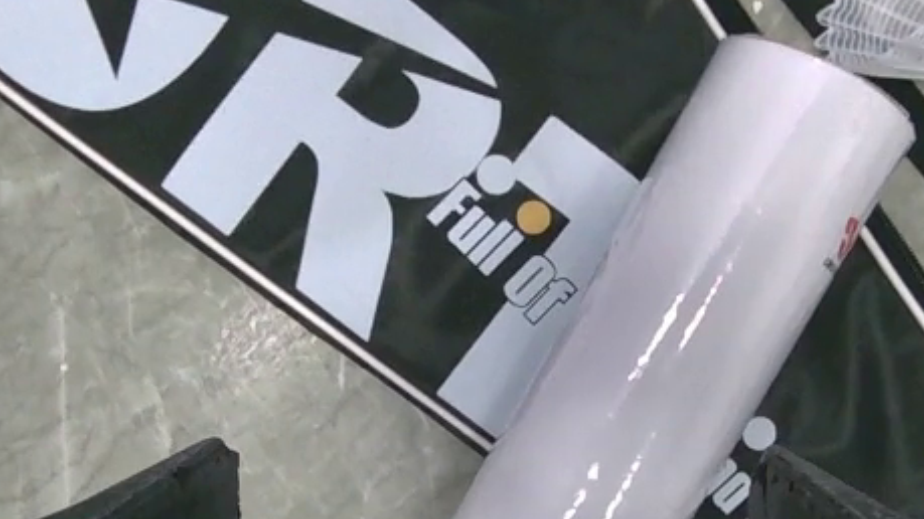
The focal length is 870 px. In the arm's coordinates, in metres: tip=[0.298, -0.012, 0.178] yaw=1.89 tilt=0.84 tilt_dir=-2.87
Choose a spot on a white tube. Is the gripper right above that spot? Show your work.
White tube: at (685, 330)
Going straight down, the gripper lands at: (491, 387)
Error right in the image ≈ 0.055 m
Error up in the image ≈ 0.021 m
Image right, in the arm's axes = (cos(yaw), sin(yaw)) = (cos(1.89), sin(1.89)) = (-0.314, 0.949)
Image up, in the arm's axes = (-sin(yaw), cos(yaw)) = (-0.949, -0.314)
Move = error right × image right + error up × image up = 0.055 × (-0.314, 0.949) + 0.021 × (-0.949, -0.314) = (-0.037, 0.046) m
Goal = tip + move = (0.298, -0.012) + (-0.037, 0.046) = (0.261, 0.034) m
Distance to move = √((-0.037)² + 0.046²) = 0.059 m
Lined up (within 0.02 m)? 0.059 ≥ 0.02, so no
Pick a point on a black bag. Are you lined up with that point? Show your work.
Black bag: at (282, 91)
Going straight down, the gripper lands at: (491, 387)
Error right in the image ≈ -0.070 m
Error up in the image ≈ 0.099 m
Image right, in the arm's axes = (cos(yaw), sin(yaw)) = (cos(1.89), sin(1.89)) = (-0.314, 0.949)
Image up, in the arm's axes = (-sin(yaw), cos(yaw)) = (-0.949, -0.314)
Move = error right × image right + error up × image up = -0.070 × (-0.314, 0.949) + 0.099 × (-0.949, -0.314) = (-0.072, -0.098) m
Goal = tip + move = (0.298, -0.012) + (-0.072, -0.098) = (0.226, -0.110) m
Distance to move = √((-0.072)² + (-0.098)²) = 0.122 m
Lined up (within 0.02 m)? 0.122 ≥ 0.02, so no
